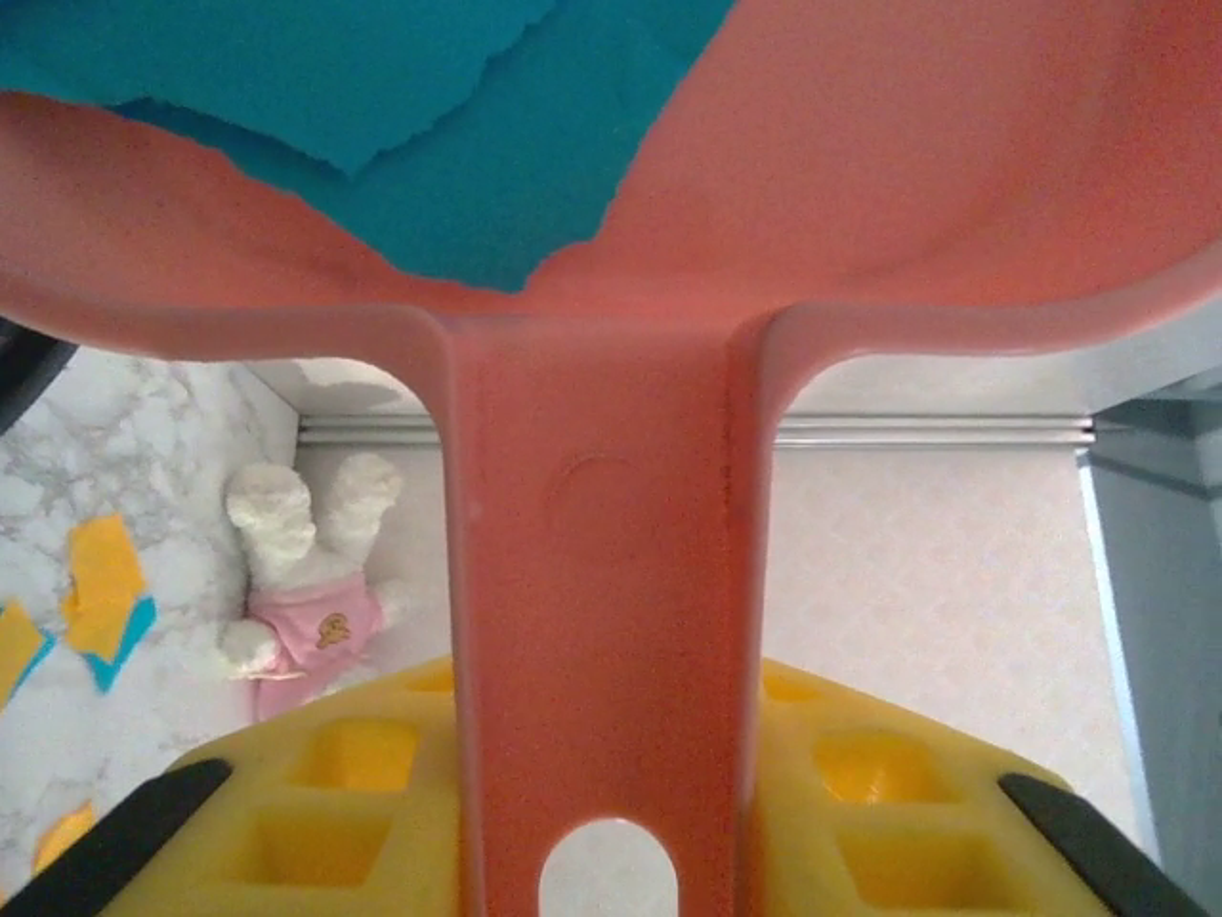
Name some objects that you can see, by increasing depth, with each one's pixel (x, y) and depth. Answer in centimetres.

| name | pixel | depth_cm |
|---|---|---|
| teal paper piece | [470, 142] | 8.8 |
| yellow paper piece | [104, 564] | 50.3 |
| teal paper piece | [142, 618] | 54.4 |
| white stuffed toy | [308, 625] | 71.6 |

